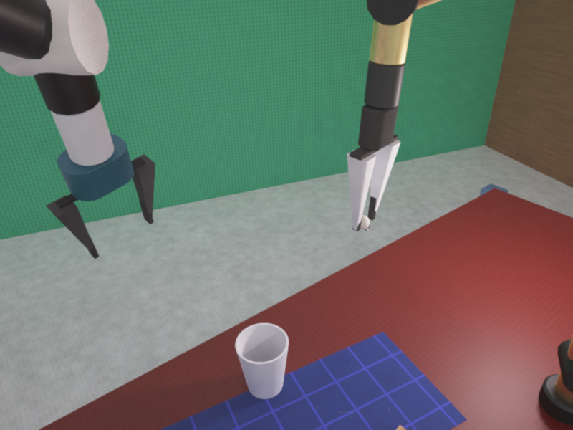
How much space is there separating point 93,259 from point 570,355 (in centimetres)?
255.5

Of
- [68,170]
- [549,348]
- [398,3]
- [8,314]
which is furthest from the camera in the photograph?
[8,314]

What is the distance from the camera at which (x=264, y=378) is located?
0.68 meters

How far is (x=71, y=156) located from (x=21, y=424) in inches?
66.92

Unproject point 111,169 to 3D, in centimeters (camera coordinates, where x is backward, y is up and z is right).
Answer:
(-51.7, 5.4, -20.7)

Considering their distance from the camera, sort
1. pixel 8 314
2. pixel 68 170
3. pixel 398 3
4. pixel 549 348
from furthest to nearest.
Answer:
pixel 8 314
pixel 549 348
pixel 68 170
pixel 398 3

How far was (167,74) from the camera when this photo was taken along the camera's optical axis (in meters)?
2.73

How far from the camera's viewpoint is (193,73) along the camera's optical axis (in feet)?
9.13

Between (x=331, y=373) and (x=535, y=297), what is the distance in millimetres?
470

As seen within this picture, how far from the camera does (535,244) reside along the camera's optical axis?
106.1 cm

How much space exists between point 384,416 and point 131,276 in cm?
207.5

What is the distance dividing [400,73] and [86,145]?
0.37 metres

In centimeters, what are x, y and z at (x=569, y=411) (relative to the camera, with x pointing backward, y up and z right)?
(-64.7, -29.1, 41.9)

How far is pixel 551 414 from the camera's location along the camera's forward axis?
0.67 meters

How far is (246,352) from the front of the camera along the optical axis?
72.5cm

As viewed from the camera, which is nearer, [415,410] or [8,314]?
[415,410]

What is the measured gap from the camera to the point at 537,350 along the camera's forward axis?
78.5cm

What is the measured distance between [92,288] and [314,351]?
1.97m

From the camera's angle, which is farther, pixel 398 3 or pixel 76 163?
pixel 76 163

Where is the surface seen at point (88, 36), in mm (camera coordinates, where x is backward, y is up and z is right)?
(-402, 163, -182)

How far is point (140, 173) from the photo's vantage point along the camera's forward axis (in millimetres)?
574

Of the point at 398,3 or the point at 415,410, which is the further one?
the point at 415,410

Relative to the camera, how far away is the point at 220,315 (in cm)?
219.3
